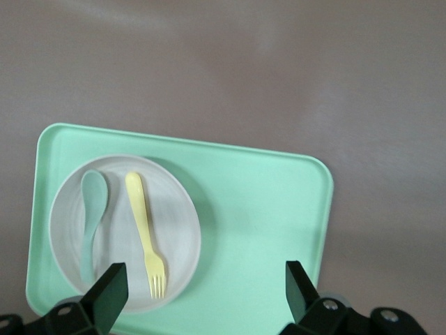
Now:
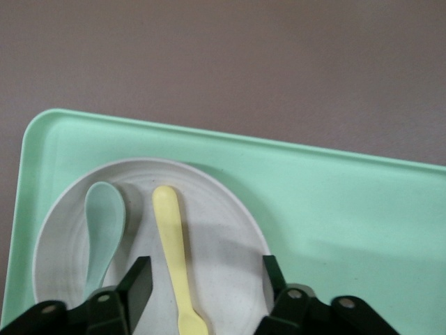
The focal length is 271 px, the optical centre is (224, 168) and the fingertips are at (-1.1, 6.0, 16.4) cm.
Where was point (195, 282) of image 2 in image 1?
[154, 233]
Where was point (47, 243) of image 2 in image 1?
[57, 212]
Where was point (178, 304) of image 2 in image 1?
[144, 248]
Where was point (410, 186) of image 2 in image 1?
[286, 167]
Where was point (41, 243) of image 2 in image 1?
[53, 213]
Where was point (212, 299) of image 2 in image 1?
[166, 244]
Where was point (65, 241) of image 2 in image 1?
[68, 210]
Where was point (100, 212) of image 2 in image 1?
[91, 191]
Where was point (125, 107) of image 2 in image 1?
[105, 120]
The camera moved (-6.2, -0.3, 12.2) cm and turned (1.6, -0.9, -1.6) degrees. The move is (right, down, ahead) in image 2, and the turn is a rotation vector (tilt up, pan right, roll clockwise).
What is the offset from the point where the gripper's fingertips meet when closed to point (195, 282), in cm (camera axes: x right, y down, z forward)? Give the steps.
In image 1: (154, 233)
Lens distortion: small
With the camera's turn undone = (154, 233) rotated by (-1.6, 0.9, 1.6) degrees = (156, 239)
Shift in y = 239 - 282 = -43 px
Pixels from centre = 239 - 168 = 71 px
Depth = (focal length * move down - pixels from centre * move ahead) / shift = (271 * (-0.3) - 71 * 12.2) / (-43) = (-81.3 - 866.2) / (-43) = -947.5 / (-43) = 22.0 cm
Right of the camera = (x - centre x) * depth / focal length = (195 - 224) * 22.0 / 271 = -2.4 cm
Down from the camera = (y - centre y) * depth / focal length = (282 - 168) * 22.0 / 271 = 9.3 cm
From the fingertips = (right, down, depth) - fingertips = (-2.4, 9.3, 22.0) - (-1.1, 6.0, 16.4) = (-1.3, 3.3, 5.6) cm
Would closing now pinch that exact spot? no
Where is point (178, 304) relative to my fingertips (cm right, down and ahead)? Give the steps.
In image 1: (144, 248)
Lens distortion: small
With the camera's turn undone = (144, 248) rotated by (-1.6, 0.9, 1.6) degrees = (146, 254)
Shift in y = 254 - 304 = -50 px
Pixels from centre = 254 - 168 = 86 px
Depth = (focal length * move down - pixels from centre * move ahead) / shift = (271 * (-0.3) - 86 * 12.2) / (-50) = (-81.3 - 1049.2) / (-50) = -1130.5 / (-50) = 22.6 cm
Right of the camera ≈ -3.9 cm
Down from the camera ≈ 11.5 cm
From the fingertips = (right, down, depth) - fingertips = (-3.9, 11.5, 22.6) - (-1.1, 6.0, 16.4) = (-2.8, 5.5, 6.2) cm
Would closing now pinch that exact spot? no
